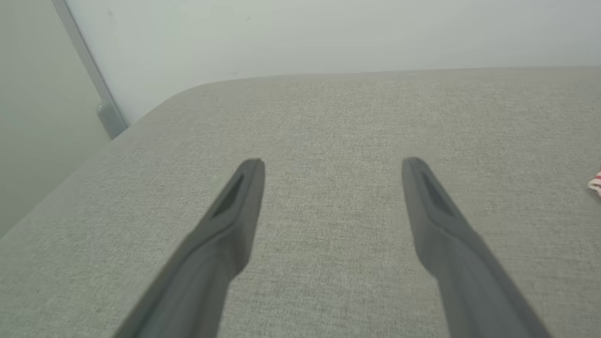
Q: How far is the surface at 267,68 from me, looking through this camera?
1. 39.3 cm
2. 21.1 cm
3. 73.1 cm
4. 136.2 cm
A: 3
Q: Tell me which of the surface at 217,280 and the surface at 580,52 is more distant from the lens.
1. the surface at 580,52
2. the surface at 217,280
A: 1
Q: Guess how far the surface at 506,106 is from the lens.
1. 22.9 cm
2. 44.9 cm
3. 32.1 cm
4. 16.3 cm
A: 3
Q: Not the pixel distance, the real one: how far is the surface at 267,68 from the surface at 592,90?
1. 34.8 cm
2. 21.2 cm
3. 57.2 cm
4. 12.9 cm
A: 3
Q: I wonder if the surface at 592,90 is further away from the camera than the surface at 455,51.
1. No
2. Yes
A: 1
